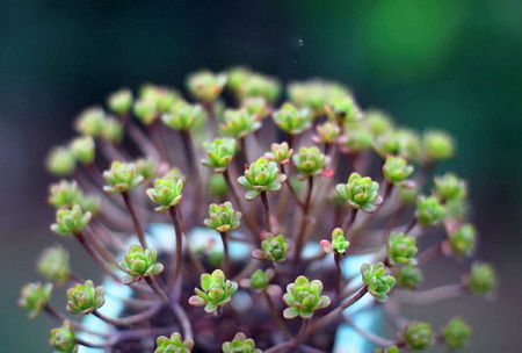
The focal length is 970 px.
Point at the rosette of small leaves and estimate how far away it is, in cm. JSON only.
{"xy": [214, 292], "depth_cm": 24.6}
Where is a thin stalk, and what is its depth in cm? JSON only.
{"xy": [135, 220], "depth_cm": 26.8}
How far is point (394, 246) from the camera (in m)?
0.257
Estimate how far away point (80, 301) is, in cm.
24.9
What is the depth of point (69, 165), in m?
0.314
